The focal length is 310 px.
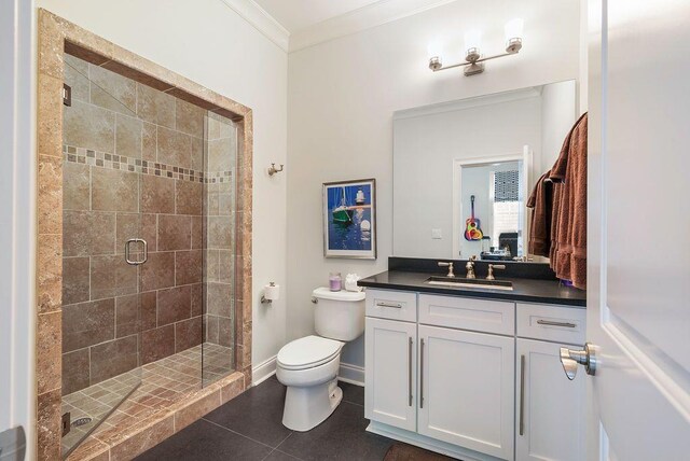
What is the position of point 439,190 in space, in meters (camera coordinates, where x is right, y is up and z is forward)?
(0.67, 0.29, 2.19)

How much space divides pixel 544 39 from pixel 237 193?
90.6 inches

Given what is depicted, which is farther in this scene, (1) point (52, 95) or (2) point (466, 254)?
(2) point (466, 254)

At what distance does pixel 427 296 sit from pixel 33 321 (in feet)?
5.79

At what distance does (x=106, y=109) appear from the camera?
1.98m

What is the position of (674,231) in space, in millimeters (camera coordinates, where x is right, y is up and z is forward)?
(353, -1, 329)

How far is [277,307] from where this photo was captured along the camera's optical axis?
8.75 ft

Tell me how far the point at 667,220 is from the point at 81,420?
2312 millimetres

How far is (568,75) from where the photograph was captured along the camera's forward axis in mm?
1870

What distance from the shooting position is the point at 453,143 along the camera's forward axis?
2143 mm

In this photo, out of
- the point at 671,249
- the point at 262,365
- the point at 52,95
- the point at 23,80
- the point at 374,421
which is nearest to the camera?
the point at 671,249

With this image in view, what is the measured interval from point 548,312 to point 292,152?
2226 mm

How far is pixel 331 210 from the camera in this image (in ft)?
8.39

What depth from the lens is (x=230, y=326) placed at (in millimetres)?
2371

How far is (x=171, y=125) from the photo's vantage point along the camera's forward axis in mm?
2826

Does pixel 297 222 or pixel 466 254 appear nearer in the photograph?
pixel 466 254

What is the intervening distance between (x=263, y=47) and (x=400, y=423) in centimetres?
288

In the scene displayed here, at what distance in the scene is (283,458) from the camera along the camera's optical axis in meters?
1.62

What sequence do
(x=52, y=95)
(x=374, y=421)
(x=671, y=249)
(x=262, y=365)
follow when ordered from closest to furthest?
1. (x=671, y=249)
2. (x=52, y=95)
3. (x=374, y=421)
4. (x=262, y=365)

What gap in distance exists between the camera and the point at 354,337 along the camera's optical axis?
224cm

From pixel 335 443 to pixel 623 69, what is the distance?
6.55ft

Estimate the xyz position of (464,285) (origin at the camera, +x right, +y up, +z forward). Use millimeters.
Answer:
(705, -329, 1813)

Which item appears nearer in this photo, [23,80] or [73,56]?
[23,80]
